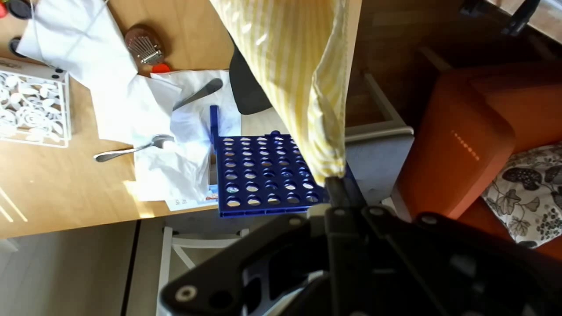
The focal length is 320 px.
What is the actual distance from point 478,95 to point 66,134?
49.91 inches

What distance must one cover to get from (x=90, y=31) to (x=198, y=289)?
0.554 meters

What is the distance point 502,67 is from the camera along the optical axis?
1.322 metres

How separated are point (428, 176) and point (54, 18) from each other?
1358 millimetres

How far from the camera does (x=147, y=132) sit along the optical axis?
630 mm

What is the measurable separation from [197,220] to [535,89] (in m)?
1.385

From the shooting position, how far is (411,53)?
151.2 cm

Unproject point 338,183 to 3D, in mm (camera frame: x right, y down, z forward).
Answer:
(27, 11, 156)

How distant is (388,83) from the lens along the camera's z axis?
63.15 inches

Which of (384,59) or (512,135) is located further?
(384,59)

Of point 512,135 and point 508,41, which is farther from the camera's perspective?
point 508,41

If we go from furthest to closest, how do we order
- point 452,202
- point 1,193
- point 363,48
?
1. point 363,48
2. point 452,202
3. point 1,193

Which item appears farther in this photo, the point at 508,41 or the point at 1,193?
the point at 508,41

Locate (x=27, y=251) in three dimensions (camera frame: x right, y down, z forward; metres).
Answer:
(-0.741, 0.264, 0.934)

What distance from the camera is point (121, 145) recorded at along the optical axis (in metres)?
0.666

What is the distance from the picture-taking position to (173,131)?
2.071 ft

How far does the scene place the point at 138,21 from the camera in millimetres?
516

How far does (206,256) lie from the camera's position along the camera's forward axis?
1354 mm

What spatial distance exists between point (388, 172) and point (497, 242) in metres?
1.323

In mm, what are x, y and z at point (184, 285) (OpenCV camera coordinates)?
(-27, 34, 89)

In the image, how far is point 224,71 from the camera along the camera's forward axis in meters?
0.598

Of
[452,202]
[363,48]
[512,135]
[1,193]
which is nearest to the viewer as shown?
[1,193]

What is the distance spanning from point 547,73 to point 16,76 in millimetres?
1689
